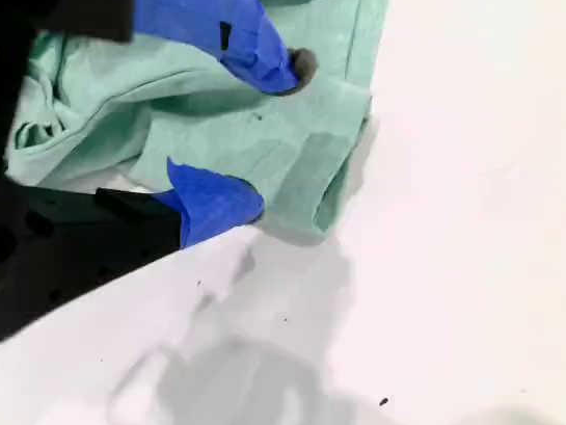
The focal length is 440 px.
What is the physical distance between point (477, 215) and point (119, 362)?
0.523ft

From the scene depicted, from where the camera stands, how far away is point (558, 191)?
0.426ft

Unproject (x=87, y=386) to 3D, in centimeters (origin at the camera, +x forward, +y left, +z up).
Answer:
(20.5, 8.5, -8.3)

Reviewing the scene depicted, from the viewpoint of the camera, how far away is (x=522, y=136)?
13.8cm

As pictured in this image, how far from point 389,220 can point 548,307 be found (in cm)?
5.4

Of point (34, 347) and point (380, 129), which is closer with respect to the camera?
point (380, 129)

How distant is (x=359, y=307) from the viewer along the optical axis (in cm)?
15.3

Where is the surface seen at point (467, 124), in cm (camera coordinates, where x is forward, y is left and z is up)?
(14.8, -6.2, 3.3)

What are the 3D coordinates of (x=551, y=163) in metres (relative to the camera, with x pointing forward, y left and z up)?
(0.132, -0.081, 0.016)

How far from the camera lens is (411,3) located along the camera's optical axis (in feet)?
0.539

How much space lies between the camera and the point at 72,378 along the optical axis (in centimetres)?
21.1

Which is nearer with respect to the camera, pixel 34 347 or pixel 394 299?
pixel 394 299

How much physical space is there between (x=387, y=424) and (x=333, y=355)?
0.088 feet

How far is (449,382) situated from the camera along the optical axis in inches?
5.27

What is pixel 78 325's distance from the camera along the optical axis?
216mm

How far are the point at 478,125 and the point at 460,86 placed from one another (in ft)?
0.057

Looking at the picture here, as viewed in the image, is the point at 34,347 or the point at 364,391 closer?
the point at 364,391

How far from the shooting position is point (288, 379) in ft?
0.522

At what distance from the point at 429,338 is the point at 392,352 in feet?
0.043

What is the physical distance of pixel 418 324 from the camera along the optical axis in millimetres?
141

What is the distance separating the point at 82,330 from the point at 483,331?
17.3 centimetres
